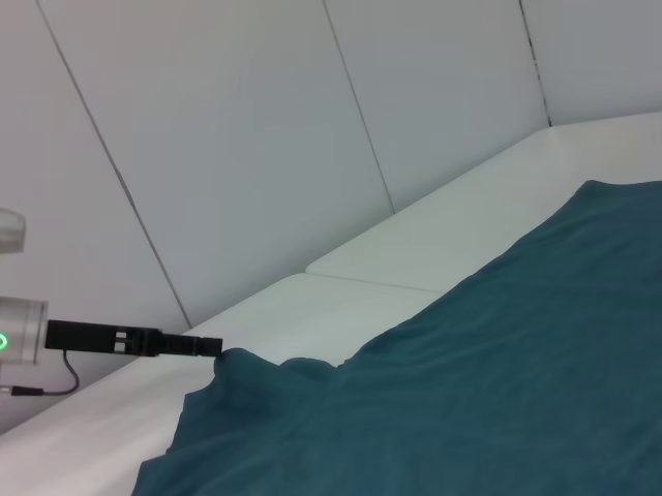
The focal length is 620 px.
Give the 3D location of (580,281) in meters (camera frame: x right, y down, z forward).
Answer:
(0.217, 0.027, 0.562)

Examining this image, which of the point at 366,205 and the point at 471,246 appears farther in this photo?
the point at 366,205

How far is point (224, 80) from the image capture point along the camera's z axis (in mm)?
894

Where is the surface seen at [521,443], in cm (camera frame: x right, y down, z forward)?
(11.3, 11.8, 38.7)

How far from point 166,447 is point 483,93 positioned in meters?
0.846

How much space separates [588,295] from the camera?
53.5 centimetres

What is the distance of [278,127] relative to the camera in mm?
945

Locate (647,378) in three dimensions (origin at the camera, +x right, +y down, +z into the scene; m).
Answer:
(0.199, 0.082, 0.406)

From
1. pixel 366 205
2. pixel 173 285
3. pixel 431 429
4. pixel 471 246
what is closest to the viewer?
pixel 431 429

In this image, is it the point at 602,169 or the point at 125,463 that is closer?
the point at 125,463

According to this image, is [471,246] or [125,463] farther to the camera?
[471,246]

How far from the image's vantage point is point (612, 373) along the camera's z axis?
423 millimetres

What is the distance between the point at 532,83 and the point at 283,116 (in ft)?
1.706

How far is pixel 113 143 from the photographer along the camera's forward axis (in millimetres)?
825

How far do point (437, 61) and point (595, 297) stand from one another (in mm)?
664

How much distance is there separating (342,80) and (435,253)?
1.189 feet

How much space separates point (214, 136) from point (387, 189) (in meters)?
0.314

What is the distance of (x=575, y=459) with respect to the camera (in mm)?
359

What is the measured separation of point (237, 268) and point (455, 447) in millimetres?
582

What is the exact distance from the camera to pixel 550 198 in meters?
0.819

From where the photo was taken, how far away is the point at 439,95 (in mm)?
1092

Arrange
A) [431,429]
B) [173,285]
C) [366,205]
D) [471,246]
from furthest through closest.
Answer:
[366,205] → [173,285] → [471,246] → [431,429]

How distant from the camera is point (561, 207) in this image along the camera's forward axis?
0.751 metres
